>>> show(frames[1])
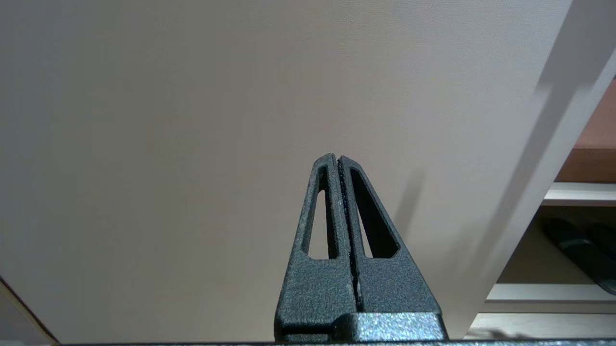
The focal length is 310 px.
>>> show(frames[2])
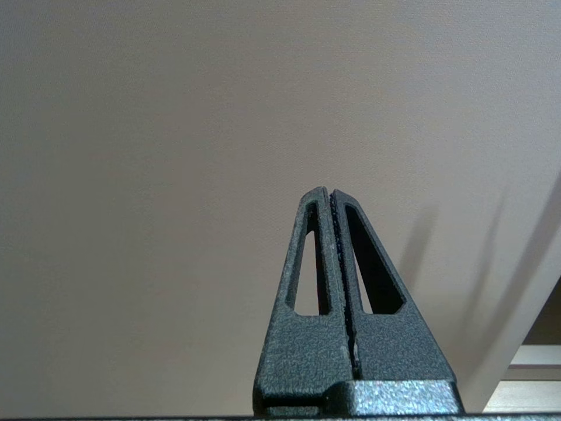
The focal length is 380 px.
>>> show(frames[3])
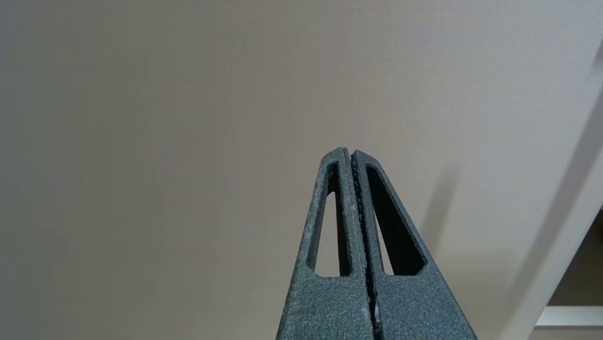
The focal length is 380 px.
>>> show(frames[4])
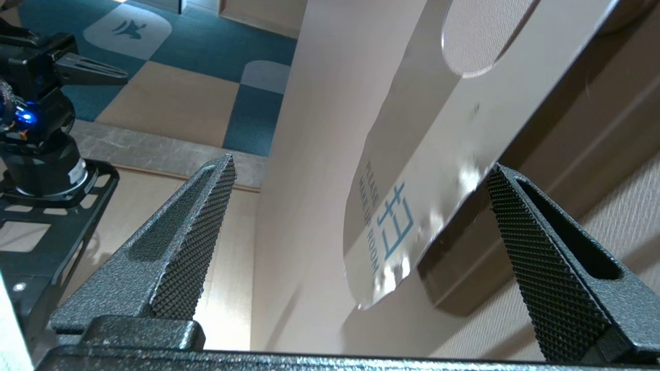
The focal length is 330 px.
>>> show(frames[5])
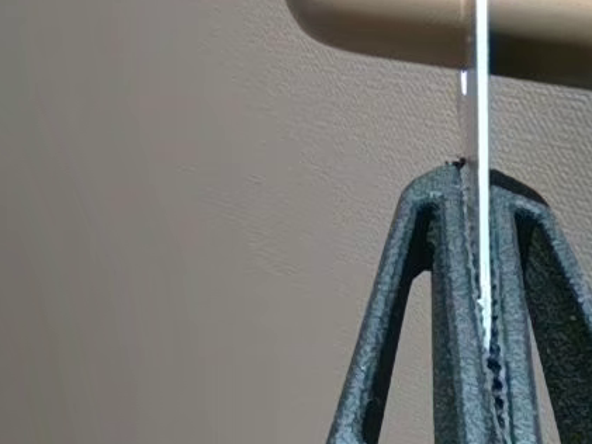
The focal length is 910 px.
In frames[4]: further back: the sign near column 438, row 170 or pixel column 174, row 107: Pixel column 174, row 107
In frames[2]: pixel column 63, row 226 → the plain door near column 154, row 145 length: 16.9cm
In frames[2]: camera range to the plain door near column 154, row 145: 41.9cm
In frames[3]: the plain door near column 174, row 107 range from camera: 42.0cm
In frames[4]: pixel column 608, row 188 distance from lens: 11.4cm
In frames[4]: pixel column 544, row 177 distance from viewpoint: 12.3cm
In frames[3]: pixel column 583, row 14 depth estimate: 36.5cm
